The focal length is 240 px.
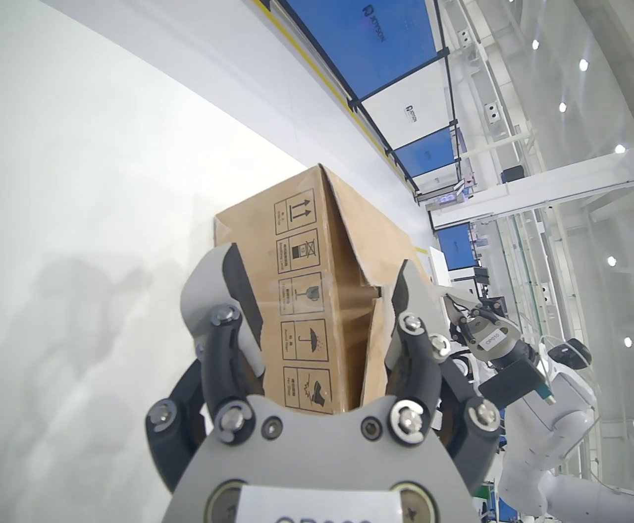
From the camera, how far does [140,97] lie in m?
0.243

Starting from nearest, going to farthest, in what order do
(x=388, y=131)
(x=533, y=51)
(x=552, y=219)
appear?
(x=388, y=131) < (x=533, y=51) < (x=552, y=219)

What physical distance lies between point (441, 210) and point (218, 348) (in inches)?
261.03

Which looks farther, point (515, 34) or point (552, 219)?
point (552, 219)

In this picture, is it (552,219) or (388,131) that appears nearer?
(388,131)

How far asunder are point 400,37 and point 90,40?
2790 mm

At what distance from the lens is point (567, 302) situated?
487.8cm

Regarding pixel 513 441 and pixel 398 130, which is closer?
pixel 513 441

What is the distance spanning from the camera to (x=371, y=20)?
6.222 ft

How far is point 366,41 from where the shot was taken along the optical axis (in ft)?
6.822

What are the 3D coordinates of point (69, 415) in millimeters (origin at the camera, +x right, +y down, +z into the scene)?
(-186, 113, 157)

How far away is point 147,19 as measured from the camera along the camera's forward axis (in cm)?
89.3

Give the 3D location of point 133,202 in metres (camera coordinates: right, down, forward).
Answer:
(-0.185, -0.058, 0.223)

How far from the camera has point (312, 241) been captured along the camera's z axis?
0.204 m

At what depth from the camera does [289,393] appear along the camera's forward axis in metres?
0.198

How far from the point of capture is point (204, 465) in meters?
0.052

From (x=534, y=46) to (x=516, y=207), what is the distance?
328.0 centimetres

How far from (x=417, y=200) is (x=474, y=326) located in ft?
18.842

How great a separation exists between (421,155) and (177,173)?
4.648 m

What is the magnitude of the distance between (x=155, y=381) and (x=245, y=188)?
0.862ft

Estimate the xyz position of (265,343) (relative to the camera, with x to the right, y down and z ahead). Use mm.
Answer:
(-54, 77, 220)

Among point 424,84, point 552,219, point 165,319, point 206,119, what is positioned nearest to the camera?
point 165,319

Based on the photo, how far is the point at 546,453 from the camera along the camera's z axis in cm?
32.5
